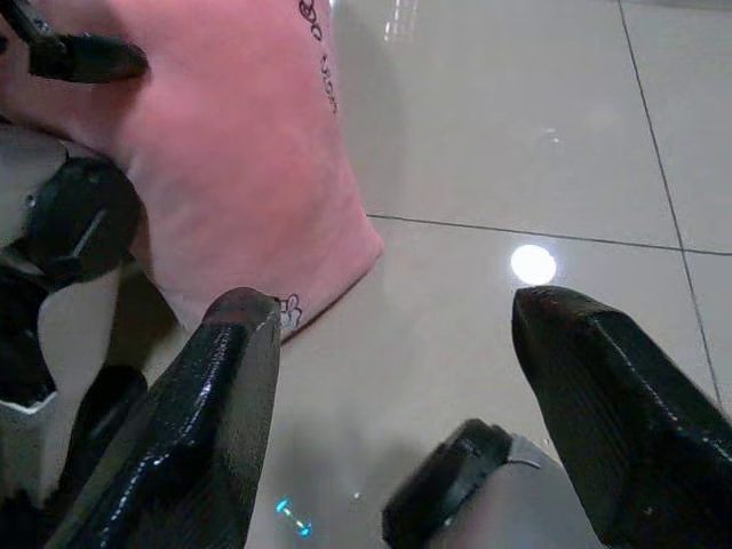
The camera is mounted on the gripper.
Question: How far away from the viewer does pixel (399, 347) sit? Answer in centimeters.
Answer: roughly 54.0cm

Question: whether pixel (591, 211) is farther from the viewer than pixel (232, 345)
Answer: yes

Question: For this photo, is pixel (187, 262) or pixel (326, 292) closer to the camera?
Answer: pixel (187, 262)

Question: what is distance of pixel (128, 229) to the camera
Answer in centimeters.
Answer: roughly 34.5cm

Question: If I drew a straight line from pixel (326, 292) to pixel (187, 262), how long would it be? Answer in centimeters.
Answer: roughly 17.8cm

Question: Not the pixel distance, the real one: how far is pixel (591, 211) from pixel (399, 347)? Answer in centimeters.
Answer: roughly 32.9cm

